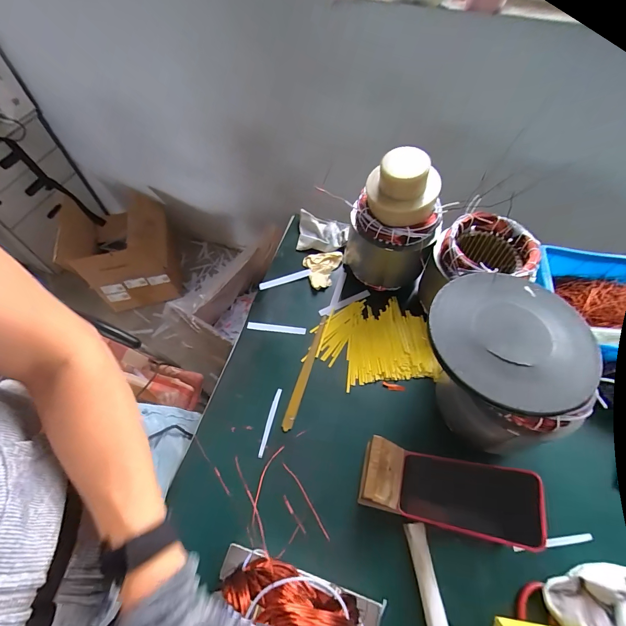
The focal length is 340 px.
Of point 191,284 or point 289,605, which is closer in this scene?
point 289,605

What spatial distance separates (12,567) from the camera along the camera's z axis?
21.2cm

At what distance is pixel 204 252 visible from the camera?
158.0cm

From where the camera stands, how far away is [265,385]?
1.854ft

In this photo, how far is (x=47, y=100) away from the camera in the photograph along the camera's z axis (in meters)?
1.236

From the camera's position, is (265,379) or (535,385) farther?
(265,379)

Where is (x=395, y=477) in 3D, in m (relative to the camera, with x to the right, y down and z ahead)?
(0.113, 0.226, 0.459)

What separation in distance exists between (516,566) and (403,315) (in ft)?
1.275

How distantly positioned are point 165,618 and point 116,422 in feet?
0.480

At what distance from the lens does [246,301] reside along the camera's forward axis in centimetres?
128.5

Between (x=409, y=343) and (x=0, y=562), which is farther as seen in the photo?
(x=409, y=343)

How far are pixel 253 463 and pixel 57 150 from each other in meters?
1.472

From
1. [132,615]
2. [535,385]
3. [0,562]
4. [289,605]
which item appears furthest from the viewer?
[535,385]

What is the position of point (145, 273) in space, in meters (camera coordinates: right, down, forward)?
(-0.627, -0.150, 1.254)

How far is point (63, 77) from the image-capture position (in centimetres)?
119.3

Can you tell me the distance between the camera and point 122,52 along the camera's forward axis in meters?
1.122

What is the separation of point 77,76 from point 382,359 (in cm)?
146.3

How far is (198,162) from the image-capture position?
136.0 cm

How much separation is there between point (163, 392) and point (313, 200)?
0.854m

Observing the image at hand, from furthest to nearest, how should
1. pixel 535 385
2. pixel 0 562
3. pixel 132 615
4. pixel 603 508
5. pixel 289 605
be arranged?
pixel 603 508 → pixel 535 385 → pixel 289 605 → pixel 132 615 → pixel 0 562

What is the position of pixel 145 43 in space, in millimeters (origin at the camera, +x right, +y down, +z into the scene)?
(-534, -856, 1065)

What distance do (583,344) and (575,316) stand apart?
0.047 m

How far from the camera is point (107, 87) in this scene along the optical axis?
1214 mm
